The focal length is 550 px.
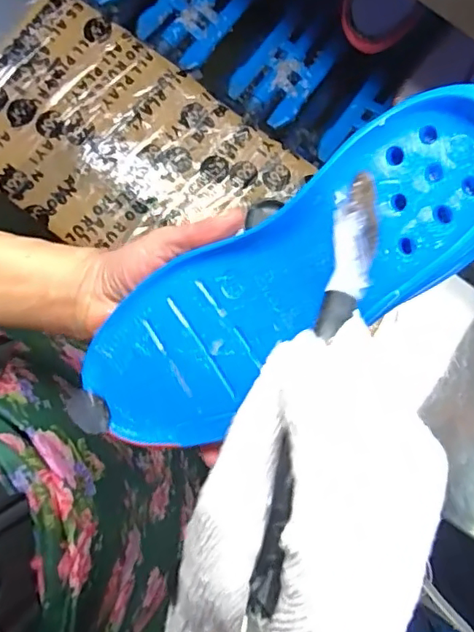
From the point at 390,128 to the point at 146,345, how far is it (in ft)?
0.573

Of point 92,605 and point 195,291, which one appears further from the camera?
point 92,605

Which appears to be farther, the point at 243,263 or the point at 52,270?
the point at 52,270

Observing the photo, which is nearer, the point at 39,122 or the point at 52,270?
the point at 52,270

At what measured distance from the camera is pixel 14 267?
13.99 inches

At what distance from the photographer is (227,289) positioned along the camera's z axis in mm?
296

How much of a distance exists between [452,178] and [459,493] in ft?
1.478

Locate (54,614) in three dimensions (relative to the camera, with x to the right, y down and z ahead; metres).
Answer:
(-0.107, 0.178, 0.375)

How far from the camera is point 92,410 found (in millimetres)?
331

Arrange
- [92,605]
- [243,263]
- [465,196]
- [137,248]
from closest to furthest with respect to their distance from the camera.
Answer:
[465,196]
[243,263]
[137,248]
[92,605]

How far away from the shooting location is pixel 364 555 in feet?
0.645

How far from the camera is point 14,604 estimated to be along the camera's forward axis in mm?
346

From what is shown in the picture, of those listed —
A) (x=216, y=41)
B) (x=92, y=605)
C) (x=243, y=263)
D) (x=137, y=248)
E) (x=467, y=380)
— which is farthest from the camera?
(x=216, y=41)

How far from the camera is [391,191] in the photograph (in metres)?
0.250

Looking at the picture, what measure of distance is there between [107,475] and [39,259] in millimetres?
179

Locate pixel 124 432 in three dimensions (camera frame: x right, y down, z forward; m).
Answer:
(-0.059, 0.062, 0.324)

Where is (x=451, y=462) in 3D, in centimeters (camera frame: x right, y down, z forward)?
(23.7, 15.9, 59.4)

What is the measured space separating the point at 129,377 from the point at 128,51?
0.484m

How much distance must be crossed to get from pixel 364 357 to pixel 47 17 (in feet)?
2.129

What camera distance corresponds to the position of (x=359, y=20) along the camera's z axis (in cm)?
56.0

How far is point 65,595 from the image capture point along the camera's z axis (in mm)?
381

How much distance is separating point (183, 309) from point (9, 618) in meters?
0.196

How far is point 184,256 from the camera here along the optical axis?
29.7 centimetres
